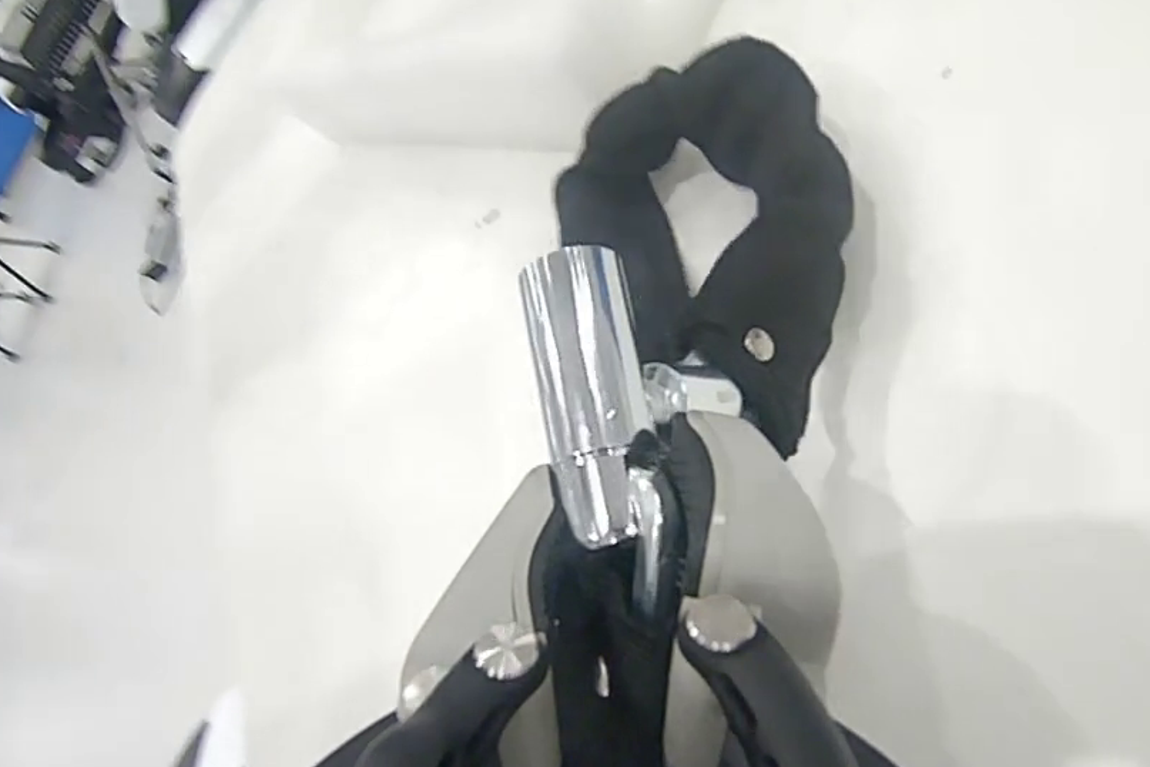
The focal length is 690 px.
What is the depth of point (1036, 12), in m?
0.16
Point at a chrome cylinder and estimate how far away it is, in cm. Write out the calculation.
Position in the image: (576, 300)
Edge pixels: (540, 405), (644, 387)
Size in pixels = sqrt((644 - 540)**2 + (405 - 387)**2) = 106 px
Actual size ~ 1.7 cm
Distance from the camera = focal length * actual size / size in pixels = 690 * 1.7 / 106 = 11.1 cm
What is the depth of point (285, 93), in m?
0.33
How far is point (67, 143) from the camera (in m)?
3.68
